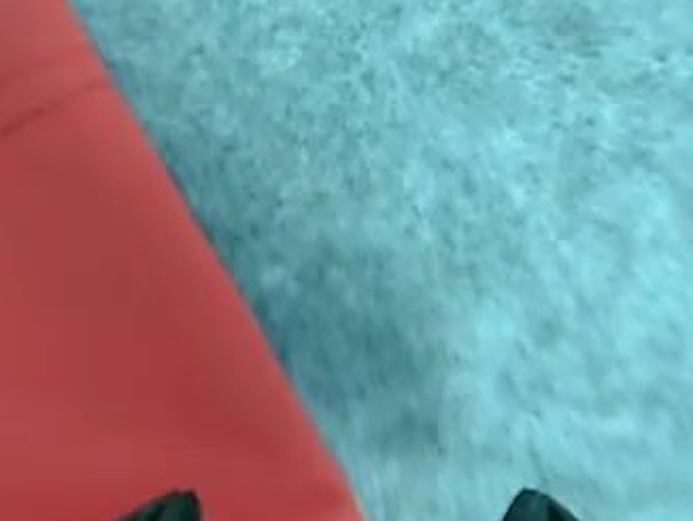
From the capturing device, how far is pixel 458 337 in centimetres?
14.8

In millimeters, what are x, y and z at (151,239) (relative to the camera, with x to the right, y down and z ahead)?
(-28, -3, 140)

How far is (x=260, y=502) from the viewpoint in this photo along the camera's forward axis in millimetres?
136

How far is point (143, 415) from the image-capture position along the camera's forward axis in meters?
0.137

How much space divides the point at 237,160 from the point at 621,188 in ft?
0.193

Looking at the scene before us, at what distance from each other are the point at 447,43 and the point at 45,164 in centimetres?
6.4

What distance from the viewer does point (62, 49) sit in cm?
14.9

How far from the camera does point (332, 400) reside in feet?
0.482

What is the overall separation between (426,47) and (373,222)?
0.092ft

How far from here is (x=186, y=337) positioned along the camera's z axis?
0.454ft

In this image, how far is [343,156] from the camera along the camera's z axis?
151 millimetres

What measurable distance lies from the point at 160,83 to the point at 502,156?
5.5cm

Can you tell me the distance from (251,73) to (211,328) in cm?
4.2

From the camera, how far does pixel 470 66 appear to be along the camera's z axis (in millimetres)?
152

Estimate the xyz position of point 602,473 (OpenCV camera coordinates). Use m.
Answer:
(0.039, 0.032, 0.146)

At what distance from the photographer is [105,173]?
0.141 metres

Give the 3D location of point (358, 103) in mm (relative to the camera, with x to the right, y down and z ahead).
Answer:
(2, -24, 152)
